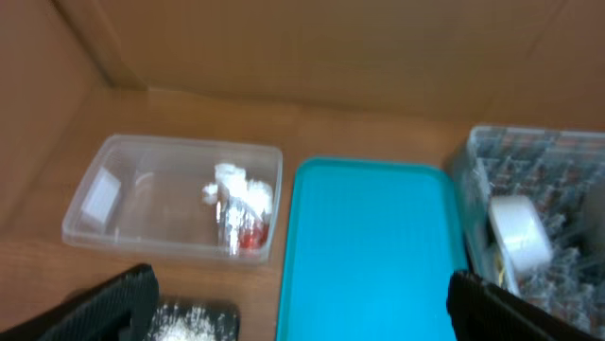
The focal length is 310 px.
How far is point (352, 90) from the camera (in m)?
0.669
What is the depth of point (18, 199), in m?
0.574
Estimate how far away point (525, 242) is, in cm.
42.5
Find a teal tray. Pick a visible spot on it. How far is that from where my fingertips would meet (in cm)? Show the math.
Where the fingertips would meet: at (300, 280), depth ≈ 9.5 cm
Teal tray: at (374, 251), depth ≈ 53.5 cm
Forward = object depth - fingertip depth = 53.5 - 9.5 = 44.0 cm
Right of the fingertips ≈ 12.5 cm
Down from the fingertips ≈ 10.6 cm
Total distance = sqrt(forward^2 + right^2 + down^2) = sqrt(44.0^2 + 12.5^2 + 10.6^2) = 47.0 cm
